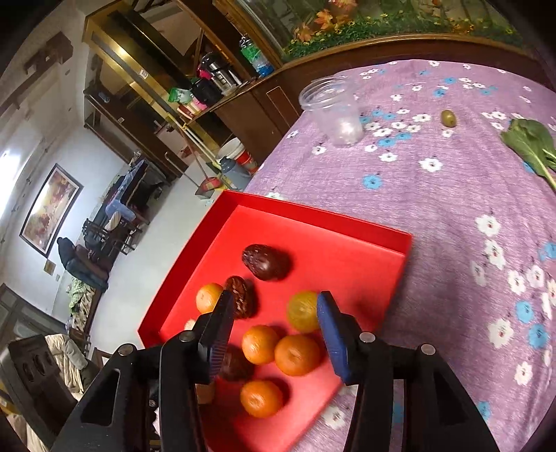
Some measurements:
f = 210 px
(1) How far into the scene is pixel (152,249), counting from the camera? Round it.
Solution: I'd say 245 centimetres.
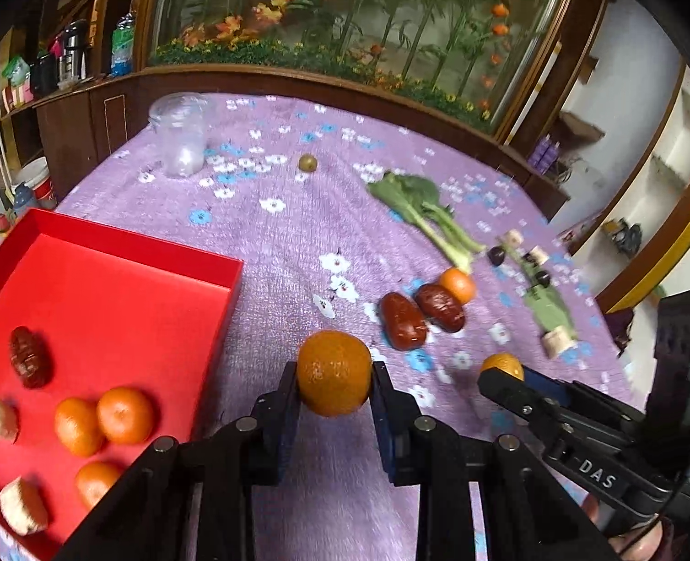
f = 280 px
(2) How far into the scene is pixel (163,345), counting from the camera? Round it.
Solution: I'd say 15 centimetres.
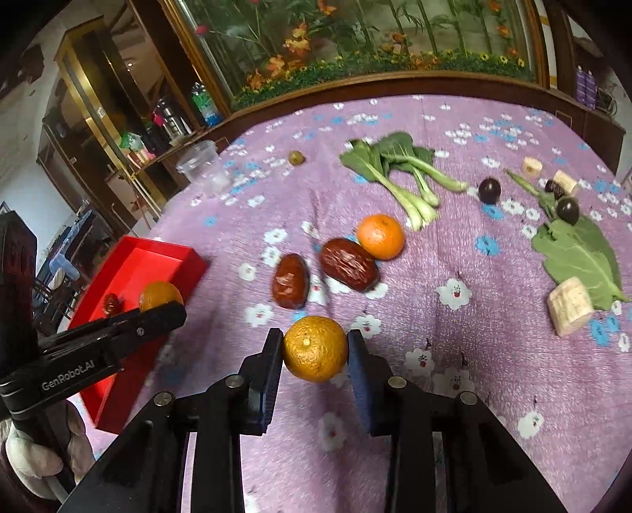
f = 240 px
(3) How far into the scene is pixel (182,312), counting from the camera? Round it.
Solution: I'd say 14 centimetres.
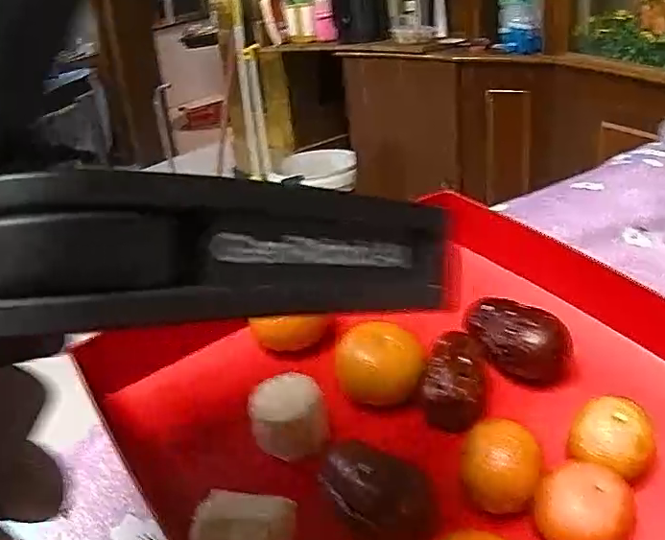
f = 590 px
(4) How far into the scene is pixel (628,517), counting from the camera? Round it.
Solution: I'd say 16 centimetres.
